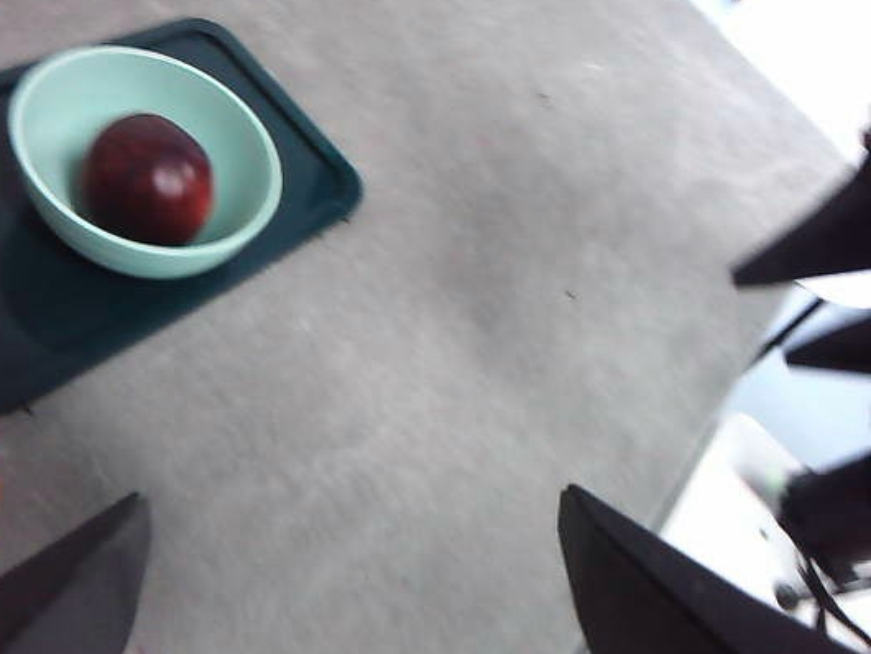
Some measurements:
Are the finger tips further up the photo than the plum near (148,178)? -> No.
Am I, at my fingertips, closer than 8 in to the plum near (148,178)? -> No.
